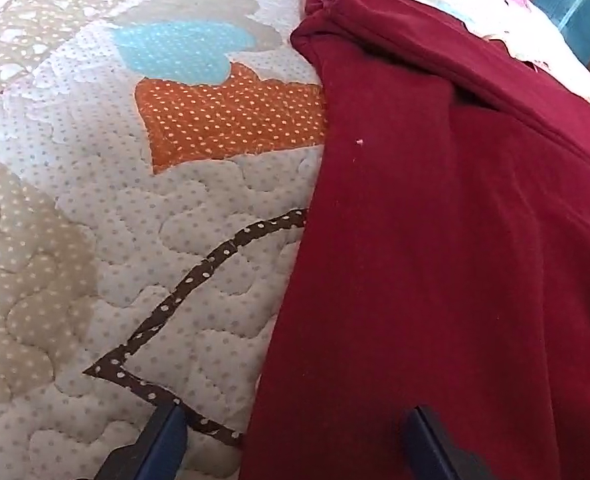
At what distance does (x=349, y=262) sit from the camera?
145 millimetres

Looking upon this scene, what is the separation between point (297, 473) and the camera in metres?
0.10

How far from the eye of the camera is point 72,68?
19.7cm

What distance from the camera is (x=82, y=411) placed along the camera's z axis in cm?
10.6

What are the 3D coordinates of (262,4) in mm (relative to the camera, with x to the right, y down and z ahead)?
(-26, -198, 301)

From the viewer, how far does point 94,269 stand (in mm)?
131

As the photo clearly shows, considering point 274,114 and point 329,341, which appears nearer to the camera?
point 329,341

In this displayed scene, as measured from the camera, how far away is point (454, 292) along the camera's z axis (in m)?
0.15

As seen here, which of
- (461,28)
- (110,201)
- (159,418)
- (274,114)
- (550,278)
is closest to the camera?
(159,418)

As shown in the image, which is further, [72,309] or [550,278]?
[550,278]

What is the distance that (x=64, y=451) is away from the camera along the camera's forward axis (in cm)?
9.7

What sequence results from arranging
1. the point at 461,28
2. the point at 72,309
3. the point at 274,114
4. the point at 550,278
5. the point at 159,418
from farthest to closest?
the point at 461,28 → the point at 274,114 → the point at 550,278 → the point at 72,309 → the point at 159,418

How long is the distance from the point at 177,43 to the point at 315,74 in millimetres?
89

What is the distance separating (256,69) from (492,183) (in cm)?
14.7

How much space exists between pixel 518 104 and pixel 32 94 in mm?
301

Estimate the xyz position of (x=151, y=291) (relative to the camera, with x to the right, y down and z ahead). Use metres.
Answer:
(-0.049, 0.016, 0.133)

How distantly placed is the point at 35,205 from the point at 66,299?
0.144 feet

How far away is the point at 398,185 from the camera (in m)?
0.17

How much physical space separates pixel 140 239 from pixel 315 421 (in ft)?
0.29

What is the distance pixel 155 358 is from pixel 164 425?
0.097 ft

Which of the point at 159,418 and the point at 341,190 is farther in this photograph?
the point at 341,190

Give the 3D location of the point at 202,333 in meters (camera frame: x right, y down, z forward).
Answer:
(-0.030, 0.030, 0.129)

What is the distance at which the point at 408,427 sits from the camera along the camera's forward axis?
0.11 m
